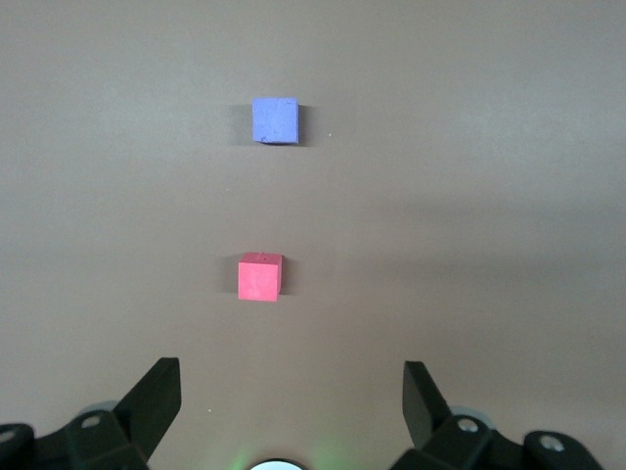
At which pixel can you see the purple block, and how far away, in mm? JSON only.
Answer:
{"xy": [276, 119], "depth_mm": 526}

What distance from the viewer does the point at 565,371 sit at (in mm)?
667

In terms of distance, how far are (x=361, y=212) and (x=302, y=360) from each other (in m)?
0.279

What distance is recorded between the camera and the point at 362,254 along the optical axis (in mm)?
626

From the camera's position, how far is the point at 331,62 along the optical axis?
563 mm

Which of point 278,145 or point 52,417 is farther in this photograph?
point 52,417

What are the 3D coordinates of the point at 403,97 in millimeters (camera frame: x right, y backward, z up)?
(133, -573, 215)

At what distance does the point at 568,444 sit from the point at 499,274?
589 millimetres

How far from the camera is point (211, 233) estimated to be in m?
0.619

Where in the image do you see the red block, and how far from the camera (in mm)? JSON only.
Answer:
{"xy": [261, 278], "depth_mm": 575}

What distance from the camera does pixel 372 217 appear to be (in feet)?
2.011

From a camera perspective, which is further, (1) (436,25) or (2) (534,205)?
(2) (534,205)

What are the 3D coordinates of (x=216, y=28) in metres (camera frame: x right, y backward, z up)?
(-0.146, -0.553, 0.309)

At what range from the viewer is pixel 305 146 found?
23.22 inches

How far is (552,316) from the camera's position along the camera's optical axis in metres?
0.646

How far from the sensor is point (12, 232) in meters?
0.620

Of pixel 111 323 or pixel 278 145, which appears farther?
pixel 111 323

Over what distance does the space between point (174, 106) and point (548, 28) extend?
0.568 m

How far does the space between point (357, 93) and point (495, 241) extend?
0.326m
